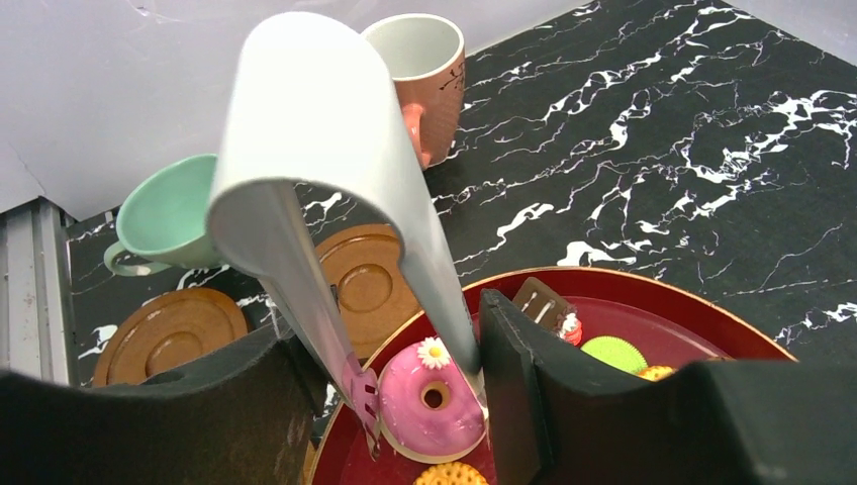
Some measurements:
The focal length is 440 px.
Of the two objects the red tray at (632, 307) and the pink doughnut at (433, 418), which is at the greater distance from the gripper's fingertips?
red tray

Relative to the teal cup at (165, 207), is the gripper on the right or the left in this photo?
right

Which direction on screen, down or up, brings the teal cup at (165, 207) to the pink doughnut at (433, 418)?
down

